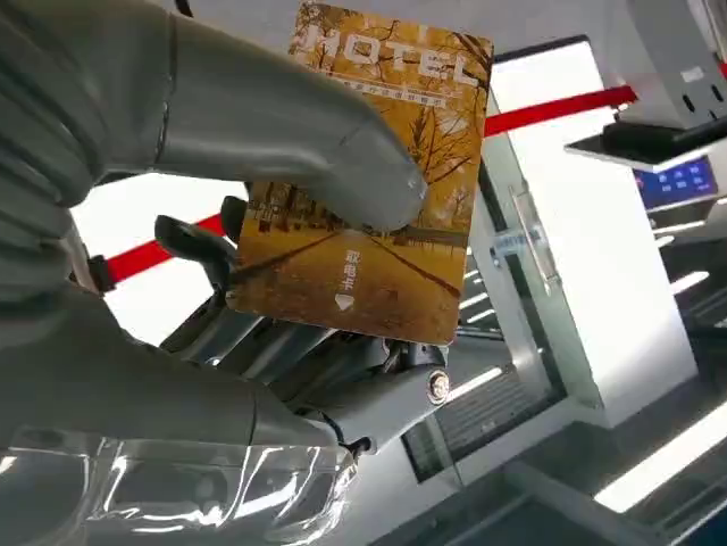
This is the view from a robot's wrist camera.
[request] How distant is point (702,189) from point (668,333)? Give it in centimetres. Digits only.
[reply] 556.4
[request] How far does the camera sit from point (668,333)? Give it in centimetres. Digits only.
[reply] 357.6
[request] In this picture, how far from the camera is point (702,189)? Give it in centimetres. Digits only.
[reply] 765.6
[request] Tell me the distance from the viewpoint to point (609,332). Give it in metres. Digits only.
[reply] 3.375
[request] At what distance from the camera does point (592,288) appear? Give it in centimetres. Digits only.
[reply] 334.6
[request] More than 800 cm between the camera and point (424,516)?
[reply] no
